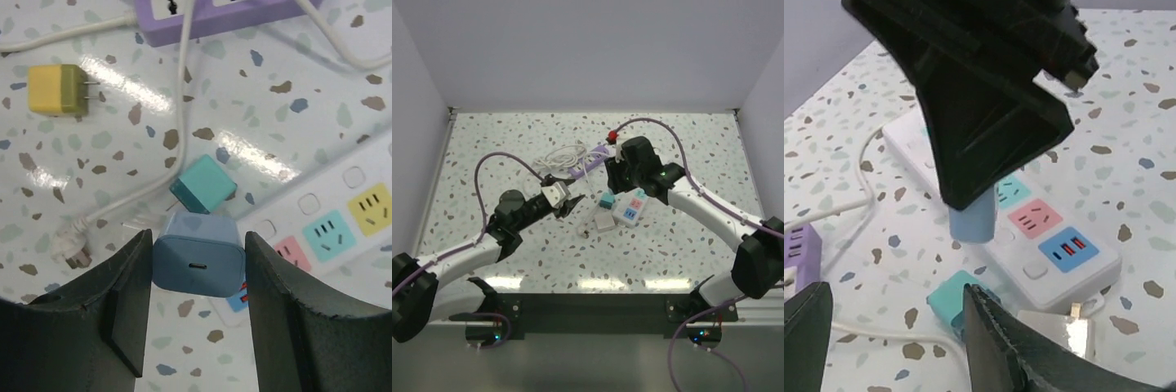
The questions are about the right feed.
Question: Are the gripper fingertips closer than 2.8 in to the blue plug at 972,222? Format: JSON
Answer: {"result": false}

